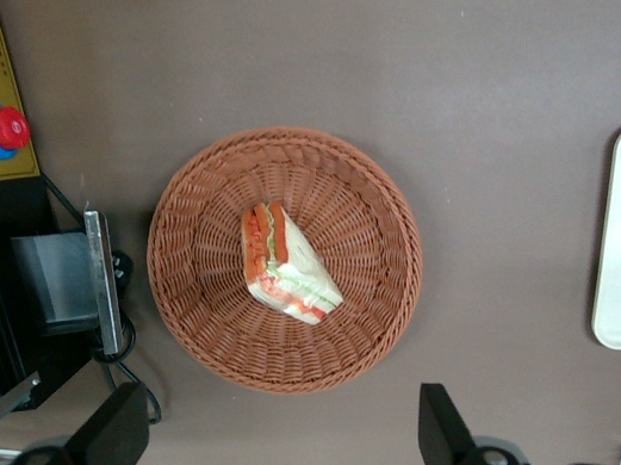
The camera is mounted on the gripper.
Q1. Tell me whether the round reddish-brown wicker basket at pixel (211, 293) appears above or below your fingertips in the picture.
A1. above

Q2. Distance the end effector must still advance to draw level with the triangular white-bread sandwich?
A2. roughly 9.8 inches

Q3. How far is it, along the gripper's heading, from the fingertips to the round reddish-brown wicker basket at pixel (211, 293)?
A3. roughly 14.8 inches

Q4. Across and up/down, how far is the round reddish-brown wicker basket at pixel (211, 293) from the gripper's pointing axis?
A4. left: 4.5 inches and down: 2.9 inches

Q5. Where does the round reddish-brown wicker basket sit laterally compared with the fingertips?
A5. left: 4.5 inches

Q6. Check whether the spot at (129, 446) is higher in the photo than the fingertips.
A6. no

